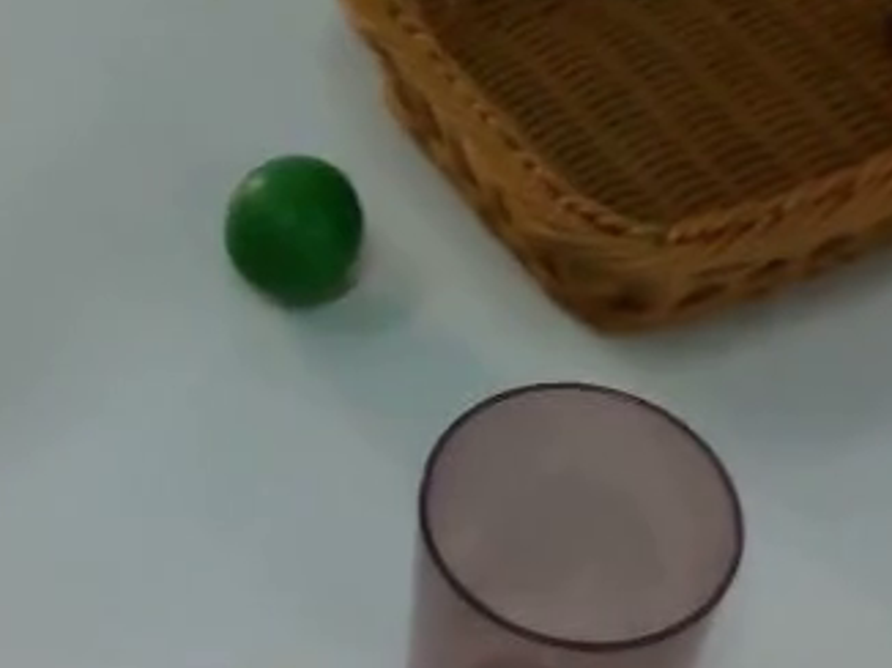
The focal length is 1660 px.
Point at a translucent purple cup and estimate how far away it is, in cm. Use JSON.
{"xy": [575, 587], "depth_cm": 41.3}
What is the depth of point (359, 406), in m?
0.501
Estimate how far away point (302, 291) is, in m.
0.513
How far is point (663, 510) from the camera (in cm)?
38.2
